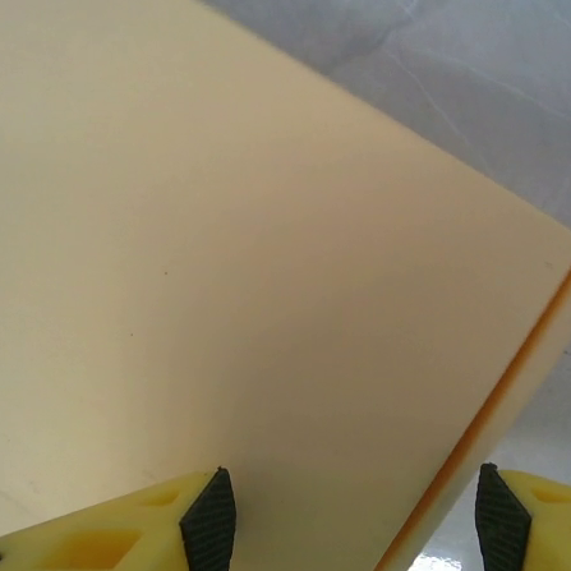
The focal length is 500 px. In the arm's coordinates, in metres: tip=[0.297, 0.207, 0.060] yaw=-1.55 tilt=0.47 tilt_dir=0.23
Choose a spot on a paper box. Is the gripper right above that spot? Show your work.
Paper box: at (238, 281)
Going straight down, the gripper lands at: (356, 489)
Offset right in the image ≈ -0.022 m
Offset up in the image ≈ 0.040 m
Image right, in the arm's axes = (cos(yaw), sin(yaw)) = (cos(-1.55), sin(-1.55)) = (0.021, -1.000)
Image up, in the arm's axes = (-sin(yaw), cos(yaw)) = (1.000, 0.021)
Move = offset right × image right + offset up × image up = -0.022 × (0.021, -1.000) + 0.040 × (1.000, 0.021) = (0.040, 0.023) m
Goal = tip + move = (0.297, 0.207) + (0.040, 0.023) = (0.337, 0.230) m
Distance to move = √(0.040² + 0.023²) = 0.046 m
Lined up (within 0.02 m)? 0.046 ≥ 0.02, so no
